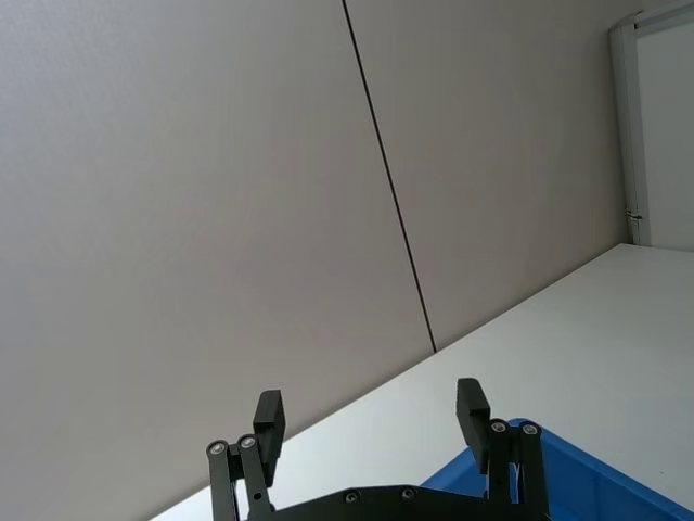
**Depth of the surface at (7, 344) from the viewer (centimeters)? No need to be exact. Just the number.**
39

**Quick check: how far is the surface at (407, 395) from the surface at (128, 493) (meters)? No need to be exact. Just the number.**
0.33

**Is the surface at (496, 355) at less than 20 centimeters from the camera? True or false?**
False.

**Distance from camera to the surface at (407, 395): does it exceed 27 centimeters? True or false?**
True.

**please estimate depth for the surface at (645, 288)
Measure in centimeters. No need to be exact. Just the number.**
62

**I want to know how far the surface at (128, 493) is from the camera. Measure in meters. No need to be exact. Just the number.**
0.45

